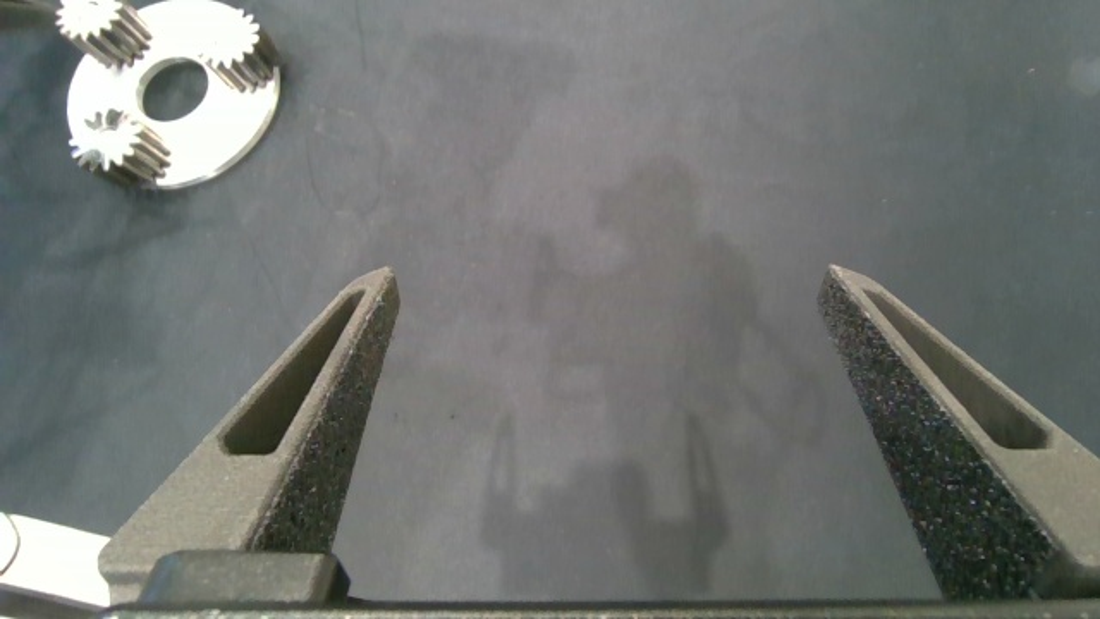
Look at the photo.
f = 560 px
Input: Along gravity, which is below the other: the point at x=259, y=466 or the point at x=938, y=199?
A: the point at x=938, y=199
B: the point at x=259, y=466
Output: A
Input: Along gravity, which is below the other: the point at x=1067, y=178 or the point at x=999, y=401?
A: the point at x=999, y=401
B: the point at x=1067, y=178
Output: B
